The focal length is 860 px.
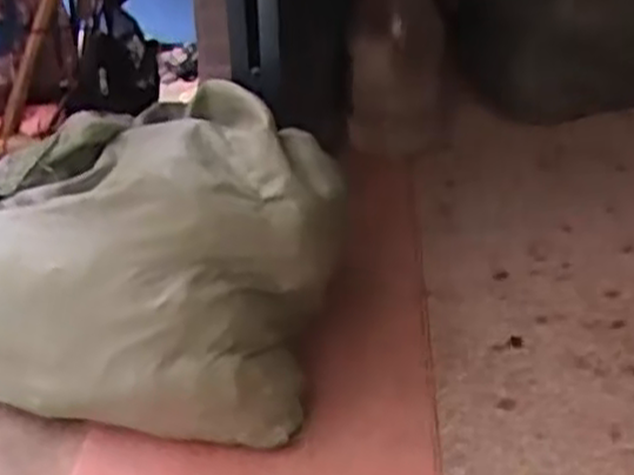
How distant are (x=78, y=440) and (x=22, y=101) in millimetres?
633

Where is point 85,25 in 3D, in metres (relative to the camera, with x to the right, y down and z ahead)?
(-0.399, -0.366, 1.479)

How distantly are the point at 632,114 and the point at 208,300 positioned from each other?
151.5 cm

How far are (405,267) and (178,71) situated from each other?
4.373 feet

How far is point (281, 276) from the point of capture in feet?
3.905

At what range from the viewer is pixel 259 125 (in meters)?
1.239

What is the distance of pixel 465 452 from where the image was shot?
124.0cm

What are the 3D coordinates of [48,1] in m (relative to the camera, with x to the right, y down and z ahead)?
(-0.458, -0.403, 1.466)

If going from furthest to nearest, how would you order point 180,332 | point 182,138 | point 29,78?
point 29,78, point 182,138, point 180,332

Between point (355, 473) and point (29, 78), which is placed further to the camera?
point (29, 78)

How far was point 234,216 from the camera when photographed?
1.131 metres

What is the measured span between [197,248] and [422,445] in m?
0.436

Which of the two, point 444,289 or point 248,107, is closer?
point 248,107

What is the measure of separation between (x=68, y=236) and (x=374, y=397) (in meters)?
0.522

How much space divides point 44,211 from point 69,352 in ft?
0.632

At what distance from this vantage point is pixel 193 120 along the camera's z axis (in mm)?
1296

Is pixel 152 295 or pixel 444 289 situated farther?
pixel 444 289

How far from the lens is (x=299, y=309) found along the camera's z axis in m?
1.242

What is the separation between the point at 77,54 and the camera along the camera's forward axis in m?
1.510

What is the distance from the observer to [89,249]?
1108mm

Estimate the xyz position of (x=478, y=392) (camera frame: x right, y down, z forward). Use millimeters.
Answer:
(247, 238, 1330)

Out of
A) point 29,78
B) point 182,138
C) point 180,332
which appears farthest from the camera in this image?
point 29,78

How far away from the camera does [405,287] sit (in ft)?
4.820
